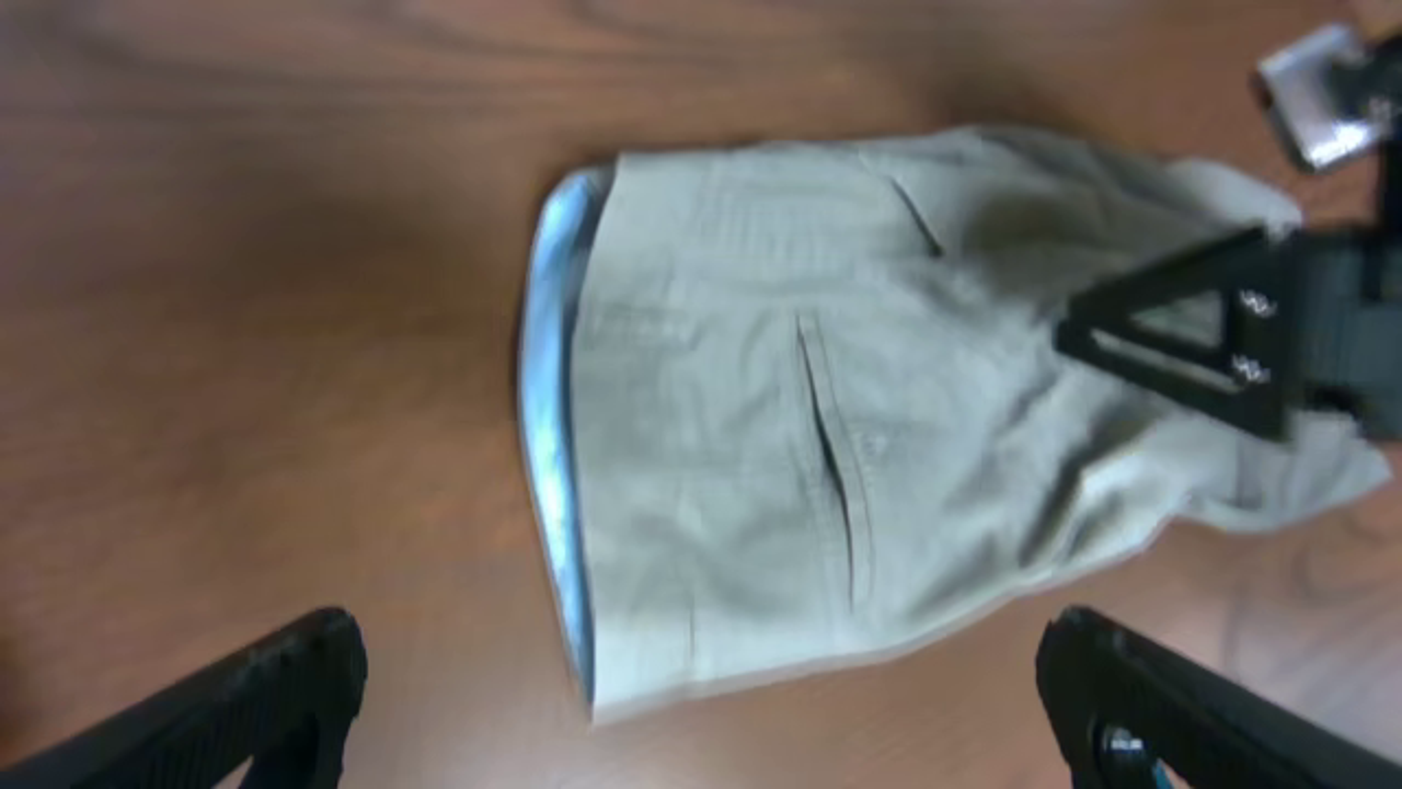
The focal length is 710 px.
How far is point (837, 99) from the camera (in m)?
0.40
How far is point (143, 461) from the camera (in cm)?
23.5
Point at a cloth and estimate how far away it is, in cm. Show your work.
Location: (859, 470)
Edges: (896, 141), (994, 604)
Apparent size = √((994 − 896)² + (604 − 141)²) = 473 px
True size ≈ 24.5 cm
Distance = focal length × true size / apparent size = 710 × 24.5 / 473 = 36.8 cm
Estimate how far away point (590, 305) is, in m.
0.29
